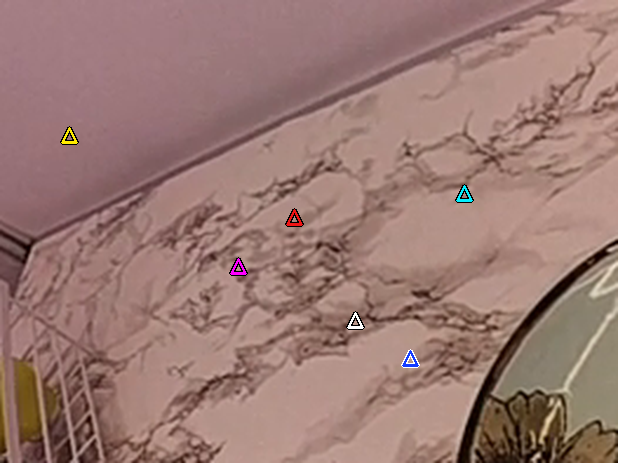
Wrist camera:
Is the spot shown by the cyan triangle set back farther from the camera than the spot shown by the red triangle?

no

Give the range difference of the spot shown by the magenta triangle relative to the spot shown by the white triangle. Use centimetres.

13 centimetres

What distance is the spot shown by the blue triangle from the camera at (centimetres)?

46 centimetres

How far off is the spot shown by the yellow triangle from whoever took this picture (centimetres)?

82 centimetres

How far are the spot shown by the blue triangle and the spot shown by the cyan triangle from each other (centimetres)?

11 centimetres

